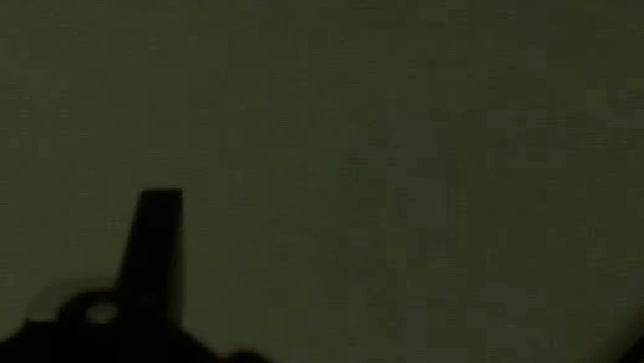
Query: Please tell me the depth of the spot at pixel (283, 319) as seen from the camera.
Result: The camera is 0.216 m from the spot at pixel (283, 319).
Query: Estimate the camera's range to the spot at pixel (507, 66).
Result: Around 0.181 m.
Query: Give me the range from the camera to the spot at pixel (350, 97).
Result: 0.188 m.
Query: Give the depth of the spot at pixel (630, 321) relative to the camera.
Result: About 0.205 m.
